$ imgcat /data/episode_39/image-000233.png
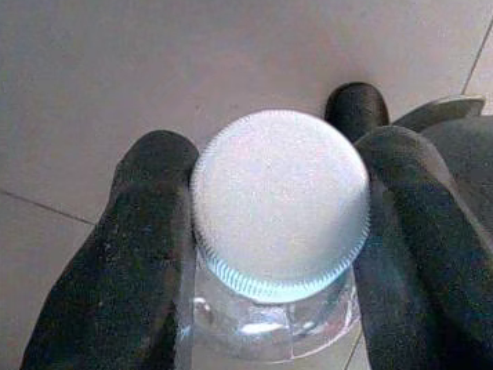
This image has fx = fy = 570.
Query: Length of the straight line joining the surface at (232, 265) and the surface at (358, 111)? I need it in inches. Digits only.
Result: 20.6
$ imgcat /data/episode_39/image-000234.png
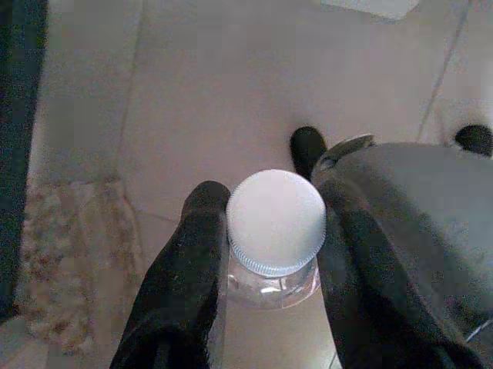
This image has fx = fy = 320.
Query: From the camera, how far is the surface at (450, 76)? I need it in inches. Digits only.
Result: 22.9
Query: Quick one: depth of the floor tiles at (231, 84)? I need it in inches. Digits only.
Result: 24.0
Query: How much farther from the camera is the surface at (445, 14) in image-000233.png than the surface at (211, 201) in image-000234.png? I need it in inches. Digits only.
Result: 19.5
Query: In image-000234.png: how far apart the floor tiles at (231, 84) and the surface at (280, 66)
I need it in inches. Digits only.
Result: 3.9
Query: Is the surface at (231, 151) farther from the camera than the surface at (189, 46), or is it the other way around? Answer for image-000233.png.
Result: surface at (189, 46)
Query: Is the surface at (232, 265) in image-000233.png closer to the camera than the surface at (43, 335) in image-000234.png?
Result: Yep
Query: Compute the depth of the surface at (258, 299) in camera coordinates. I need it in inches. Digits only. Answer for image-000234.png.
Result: 4.0
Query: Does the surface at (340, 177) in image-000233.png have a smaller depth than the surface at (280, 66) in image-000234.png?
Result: Yep
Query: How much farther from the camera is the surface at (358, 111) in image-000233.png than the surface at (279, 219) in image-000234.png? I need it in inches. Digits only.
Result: 19.8
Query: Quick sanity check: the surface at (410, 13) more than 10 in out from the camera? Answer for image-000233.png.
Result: Yep
